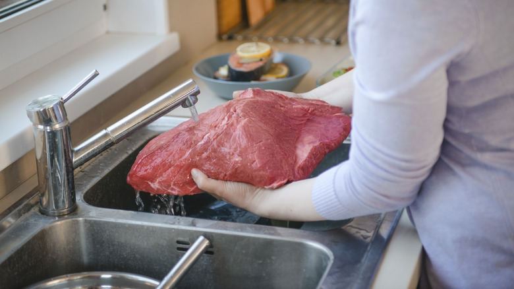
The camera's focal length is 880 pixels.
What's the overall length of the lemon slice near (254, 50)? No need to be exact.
The overall length of the lemon slice near (254, 50) works out to 7 cm.
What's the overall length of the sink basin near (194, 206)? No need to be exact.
The overall length of the sink basin near (194, 206) works out to 44 cm.
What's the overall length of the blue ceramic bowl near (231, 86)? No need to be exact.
The overall length of the blue ceramic bowl near (231, 86) works out to 22 cm.
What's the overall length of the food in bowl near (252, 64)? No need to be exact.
The overall length of the food in bowl near (252, 64) works out to 14 cm.
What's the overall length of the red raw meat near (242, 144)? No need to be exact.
The overall length of the red raw meat near (242, 144) works out to 33 cm.
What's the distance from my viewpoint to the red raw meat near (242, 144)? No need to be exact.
In this image, the depth of the red raw meat near (242, 144) is roughly 128 cm.
